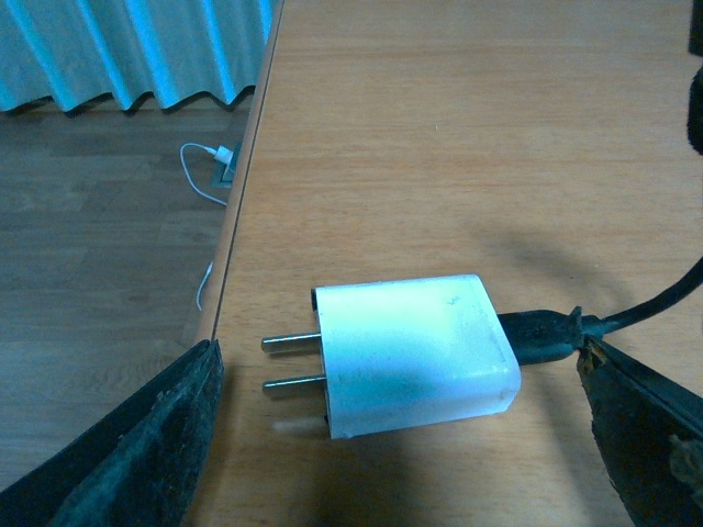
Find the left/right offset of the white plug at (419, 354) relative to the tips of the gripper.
right by 0.6 centimeters
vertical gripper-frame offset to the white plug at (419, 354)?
down by 0.5 centimeters
